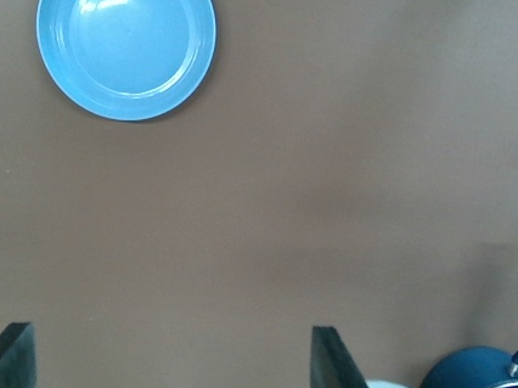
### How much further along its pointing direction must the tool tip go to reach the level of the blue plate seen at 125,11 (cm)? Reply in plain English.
Measured along the approach axis, the fingertips are short of the blue plate seen at 125,11 by 39.8 cm.

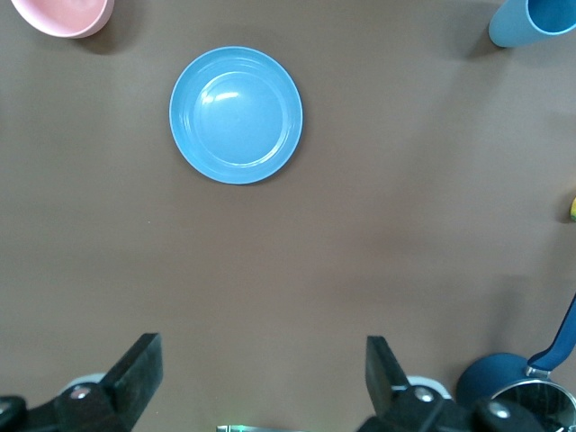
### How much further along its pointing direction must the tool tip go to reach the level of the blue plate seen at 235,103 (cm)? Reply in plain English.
Measured along the approach axis, the fingertips are short of the blue plate seen at 235,103 by 39.4 cm.

